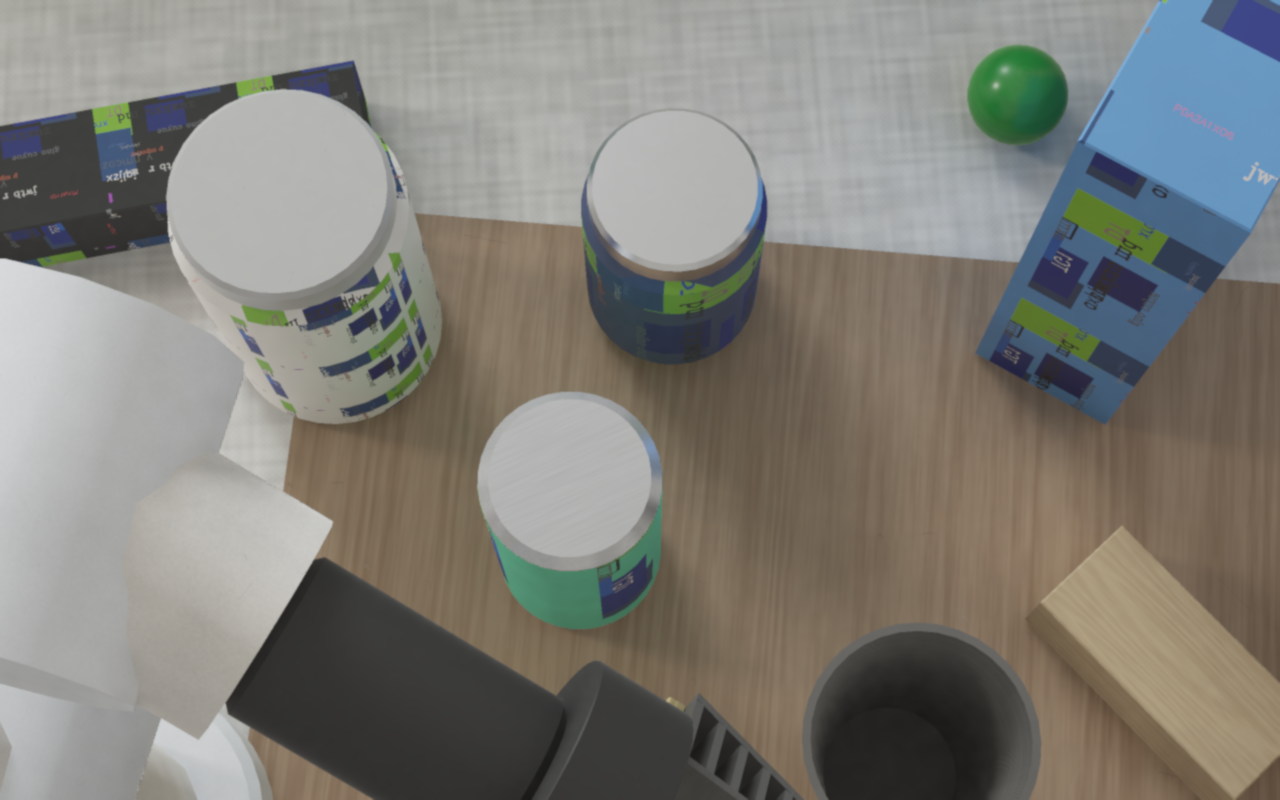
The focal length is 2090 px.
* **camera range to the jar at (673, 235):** 777 mm
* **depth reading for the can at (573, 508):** 738 mm
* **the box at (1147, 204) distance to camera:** 681 mm
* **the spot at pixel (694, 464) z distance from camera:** 868 mm
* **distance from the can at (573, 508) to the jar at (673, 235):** 113 mm
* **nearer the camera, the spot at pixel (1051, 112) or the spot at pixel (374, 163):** The spot at pixel (374, 163)
